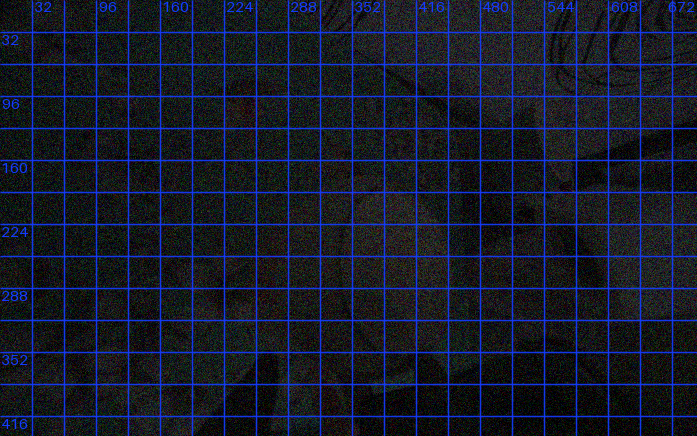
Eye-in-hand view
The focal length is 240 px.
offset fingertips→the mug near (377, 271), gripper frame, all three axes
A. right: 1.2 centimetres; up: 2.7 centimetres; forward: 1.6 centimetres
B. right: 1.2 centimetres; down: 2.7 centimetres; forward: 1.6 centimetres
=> A
